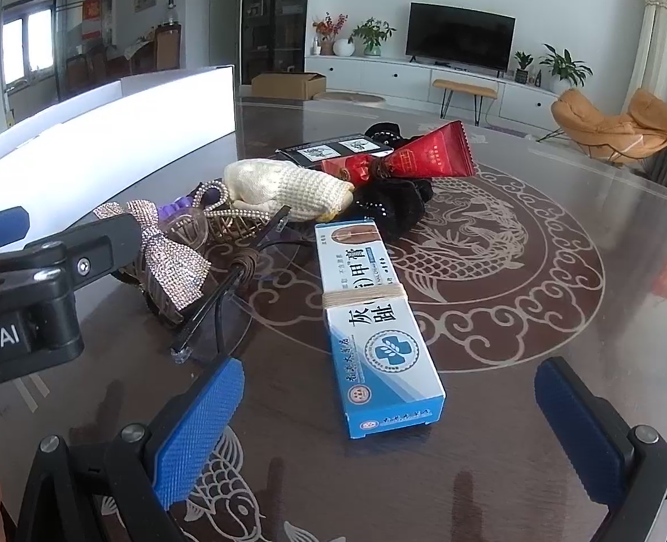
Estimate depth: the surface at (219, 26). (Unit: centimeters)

Depth: 360.6 centimeters.

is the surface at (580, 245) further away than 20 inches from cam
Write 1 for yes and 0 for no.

0

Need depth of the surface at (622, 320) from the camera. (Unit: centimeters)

I'd say 18.4 centimeters.

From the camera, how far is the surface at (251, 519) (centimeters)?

11.3 centimeters, roughly.

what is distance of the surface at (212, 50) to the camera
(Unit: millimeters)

The depth is 3822 millimeters.

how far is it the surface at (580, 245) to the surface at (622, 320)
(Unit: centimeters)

Looks like 9.7 centimeters.

